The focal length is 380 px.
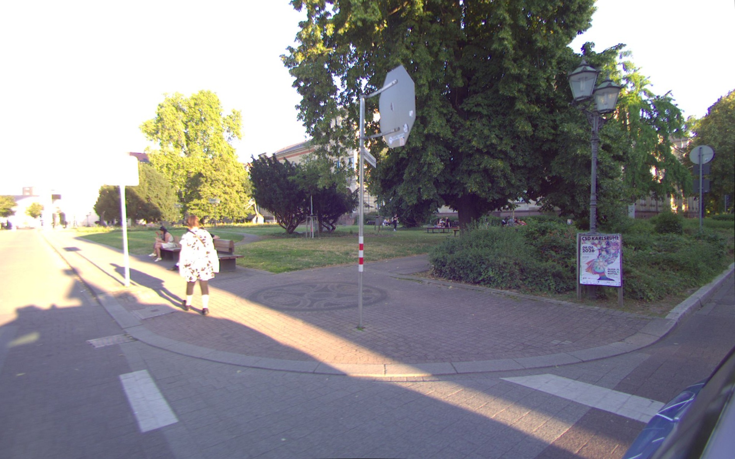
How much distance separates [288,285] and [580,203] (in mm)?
11154

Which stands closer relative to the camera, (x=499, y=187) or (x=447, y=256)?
(x=447, y=256)

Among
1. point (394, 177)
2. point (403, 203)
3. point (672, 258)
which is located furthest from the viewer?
point (394, 177)

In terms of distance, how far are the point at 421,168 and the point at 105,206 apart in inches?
3224

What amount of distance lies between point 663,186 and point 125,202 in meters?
87.8

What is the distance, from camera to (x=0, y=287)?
9454 millimetres

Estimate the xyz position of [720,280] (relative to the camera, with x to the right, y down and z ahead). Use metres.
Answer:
(8.13, 1.21, 8.63)

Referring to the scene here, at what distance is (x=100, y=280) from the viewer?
400 inches

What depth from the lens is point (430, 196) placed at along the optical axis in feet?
47.7

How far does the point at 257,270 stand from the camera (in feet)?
35.0

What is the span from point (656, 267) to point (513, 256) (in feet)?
11.4

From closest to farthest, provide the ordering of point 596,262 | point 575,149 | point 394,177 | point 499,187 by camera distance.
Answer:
point 596,262 → point 575,149 → point 499,187 → point 394,177

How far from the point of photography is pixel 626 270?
24.3 feet

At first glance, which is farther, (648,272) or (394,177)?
(394,177)

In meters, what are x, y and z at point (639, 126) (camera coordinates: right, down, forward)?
(25.96, -8.96, 35.68)

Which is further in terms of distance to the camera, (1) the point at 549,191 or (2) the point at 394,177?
(2) the point at 394,177

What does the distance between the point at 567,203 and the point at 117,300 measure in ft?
47.2

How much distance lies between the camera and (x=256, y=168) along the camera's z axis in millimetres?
23733

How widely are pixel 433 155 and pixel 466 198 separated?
3.72 meters

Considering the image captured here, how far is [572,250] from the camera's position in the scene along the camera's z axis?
834cm

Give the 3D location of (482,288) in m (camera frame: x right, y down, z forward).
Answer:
(2.46, 1.26, 7.84)

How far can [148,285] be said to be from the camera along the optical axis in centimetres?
891

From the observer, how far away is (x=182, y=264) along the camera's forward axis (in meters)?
6.28
